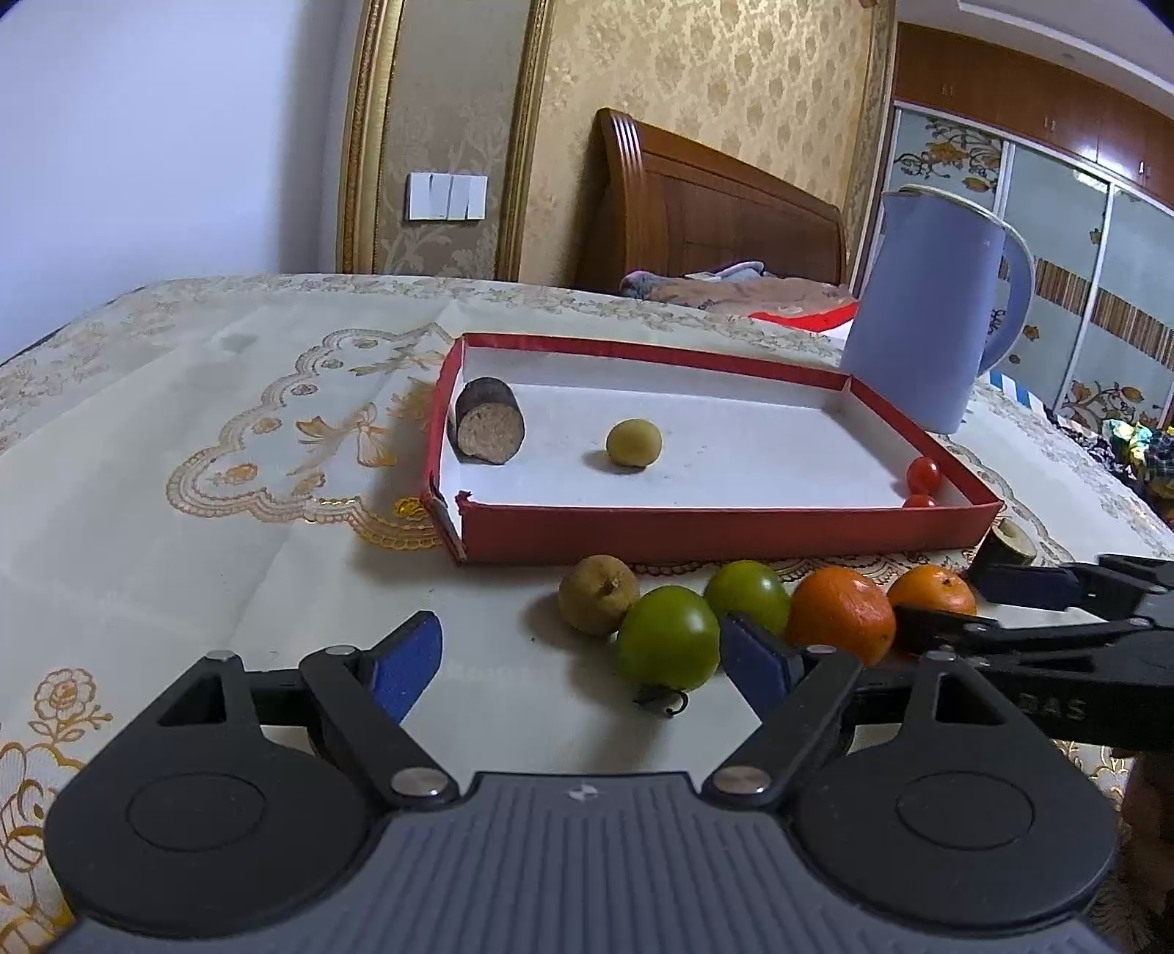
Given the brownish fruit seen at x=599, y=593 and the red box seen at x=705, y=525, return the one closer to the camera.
The brownish fruit
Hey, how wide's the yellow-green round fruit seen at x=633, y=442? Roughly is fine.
Approx. 0.03m
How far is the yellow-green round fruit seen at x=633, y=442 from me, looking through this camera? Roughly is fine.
Approx. 0.28m
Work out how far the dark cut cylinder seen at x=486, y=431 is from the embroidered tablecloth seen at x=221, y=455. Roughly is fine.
Approx. 0.15m
